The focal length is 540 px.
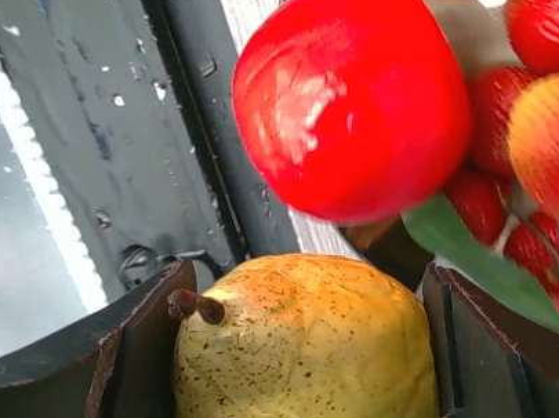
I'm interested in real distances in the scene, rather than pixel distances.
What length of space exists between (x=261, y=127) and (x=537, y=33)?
8.6cm

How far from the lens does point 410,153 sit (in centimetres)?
15.5

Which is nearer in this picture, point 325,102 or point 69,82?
point 325,102

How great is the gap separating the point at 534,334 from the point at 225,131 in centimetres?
22.3

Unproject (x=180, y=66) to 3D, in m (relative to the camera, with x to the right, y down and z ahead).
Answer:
(-0.051, -0.074, 0.286)

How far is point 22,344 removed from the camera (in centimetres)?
42.4

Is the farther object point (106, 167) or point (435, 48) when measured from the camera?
point (106, 167)

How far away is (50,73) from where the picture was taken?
307 mm

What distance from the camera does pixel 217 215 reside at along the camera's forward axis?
296mm

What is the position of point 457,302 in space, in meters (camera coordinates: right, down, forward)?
(0.041, 0.021, 0.120)

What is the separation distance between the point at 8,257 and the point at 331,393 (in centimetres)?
34.3

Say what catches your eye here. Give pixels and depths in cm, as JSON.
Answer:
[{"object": "red apple", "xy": [352, 93], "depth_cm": 14.7}, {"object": "yellow fruit", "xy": [304, 396], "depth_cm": 11.0}]

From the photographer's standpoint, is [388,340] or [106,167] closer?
[388,340]

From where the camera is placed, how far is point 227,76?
0.28 meters

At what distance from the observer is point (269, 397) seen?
0.11 m

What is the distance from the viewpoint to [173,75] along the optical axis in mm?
280

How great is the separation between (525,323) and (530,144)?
2.48 inches

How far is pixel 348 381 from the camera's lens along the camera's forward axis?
0.11 m
